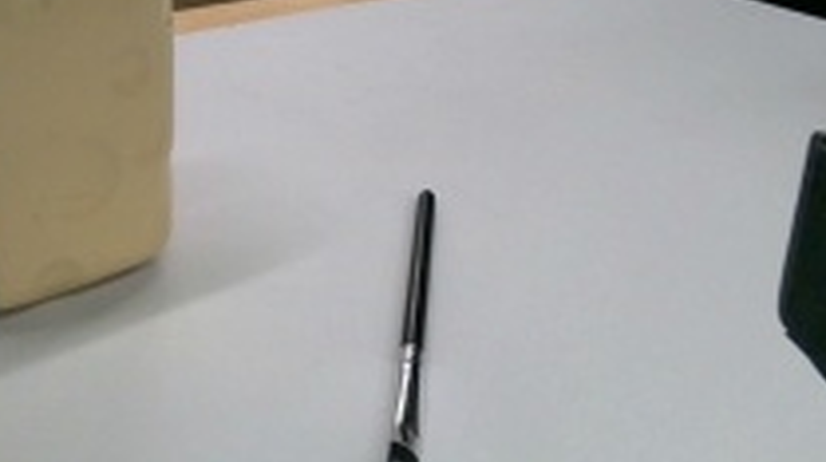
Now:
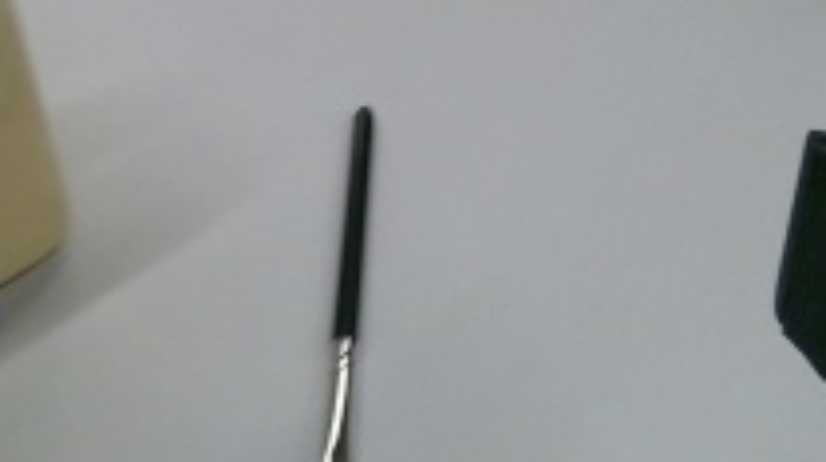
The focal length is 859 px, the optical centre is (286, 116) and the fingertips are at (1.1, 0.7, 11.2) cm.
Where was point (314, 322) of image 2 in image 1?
[384, 334]
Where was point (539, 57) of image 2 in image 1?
[579, 171]
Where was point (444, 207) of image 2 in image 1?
[499, 266]
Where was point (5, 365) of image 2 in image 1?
[102, 342]
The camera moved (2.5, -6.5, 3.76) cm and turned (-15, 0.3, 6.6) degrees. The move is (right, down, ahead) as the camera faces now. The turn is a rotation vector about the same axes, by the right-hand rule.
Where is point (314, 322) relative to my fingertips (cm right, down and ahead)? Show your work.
Same point in image 1: (384, 334)
Lens distortion: small
With the camera's turn undone = (384, 334) rotated by (15, -0.3, -6.6) degrees = (388, 93)
Disparity in y = 93 − 322 = -229 px
Pixels from centre = 93 − 116 = -23 px
Depth = (focal length × move down − pixels from centre × move ahead) / disparity = (859 × (-6.5) − (-23) × 3.76) / (-229) = (-5583.5 − (-86.48)) / (-229) = -5497.02 / (-229) = 24.0 cm
Right of the camera = (x − centre x) × depth / focal length = (314 − 286) × 24.0 / 859 = 0.8 cm
Down from the camera = (y − centre y) × depth / focal length = (322 − 116) × 24.0 / 859 = 5.8 cm
From the fingertips = (right, down, depth) − fingertips = (0.8, 5.8, 24.0) − (1.1, 0.7, 11.2) = (-0.3, 5.1, 12.8) cm
Would the fingertips close on that exact spot? no
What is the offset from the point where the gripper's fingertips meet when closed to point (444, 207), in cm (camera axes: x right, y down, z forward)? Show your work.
Same point in image 1: (499, 266)
Lens distortion: small
With the camera's turn undone = (499, 266) rotated by (15, -0.3, -6.6) degrees = (495, 15)
Disparity in y = 15 − 207 = -192 px
Pixels from centre = 15 − 116 = -101 px
Depth = (focal length × move down − pixels from centre × move ahead) / disparity = (859 × (-6.5) − (-101) × 3.76) / (-192) = (-5583.5 − (-379.76)) / (-192) = -5203.74 / (-192) = 27.1 cm
Right of the camera = (x − centre x) × depth / focal length = (444 − 286) × 27.1 / 859 = 5.0 cm
Down from the camera = (y − centre y) × depth / focal length = (207 − 116) × 27.1 / 859 = 2.9 cm
From the fingertips = (right, down, depth) − fingertips = (5.0, 2.9, 27.1) − (1.1, 0.7, 11.2) = (3.9, 2.2, 15.9) cm
Would the fingertips close on that exact spot? no
